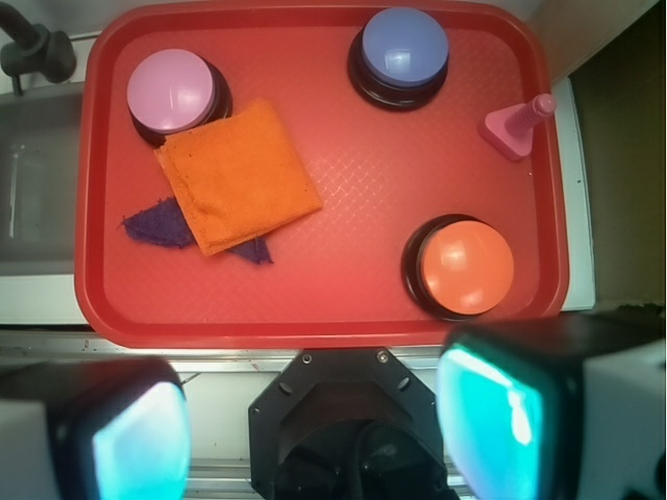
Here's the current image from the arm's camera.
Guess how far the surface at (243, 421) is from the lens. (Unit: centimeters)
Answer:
27.9 cm.
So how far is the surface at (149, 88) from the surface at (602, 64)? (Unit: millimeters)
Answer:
383 mm.
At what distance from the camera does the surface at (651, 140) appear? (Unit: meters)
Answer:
0.234 m.
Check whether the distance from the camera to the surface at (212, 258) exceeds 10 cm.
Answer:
Yes.
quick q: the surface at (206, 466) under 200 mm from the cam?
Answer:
No.
